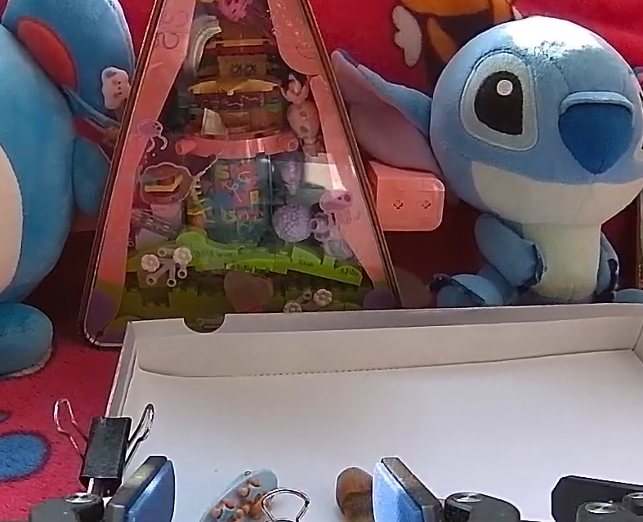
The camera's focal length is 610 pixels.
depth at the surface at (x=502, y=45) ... 31.0 cm
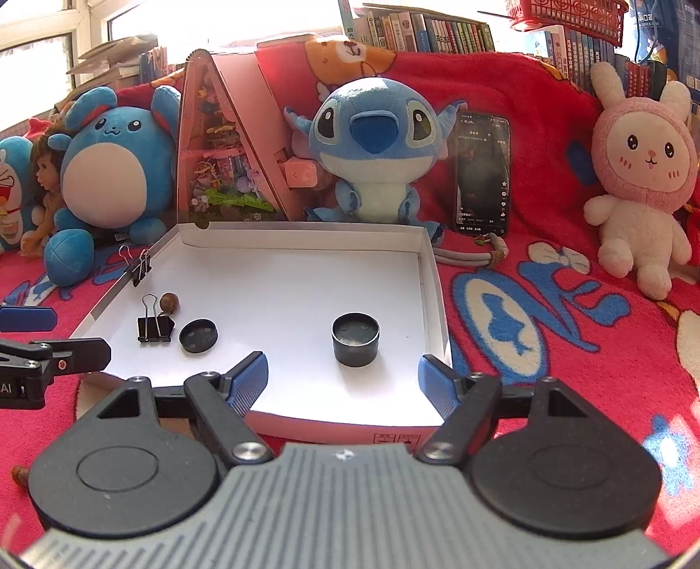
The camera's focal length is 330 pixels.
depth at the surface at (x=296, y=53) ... 37.2 cm
